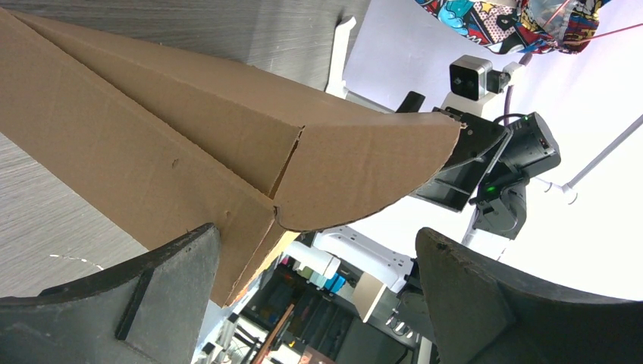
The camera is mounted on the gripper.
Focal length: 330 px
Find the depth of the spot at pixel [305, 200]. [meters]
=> 0.129 meters
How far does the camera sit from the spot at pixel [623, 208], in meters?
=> 0.658 meters
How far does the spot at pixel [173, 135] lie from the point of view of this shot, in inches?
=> 5.6 inches
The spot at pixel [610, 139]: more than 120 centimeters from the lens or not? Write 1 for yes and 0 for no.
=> 0
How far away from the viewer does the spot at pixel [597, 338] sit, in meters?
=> 0.047 meters
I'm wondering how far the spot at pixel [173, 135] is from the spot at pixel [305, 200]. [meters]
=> 0.066 meters
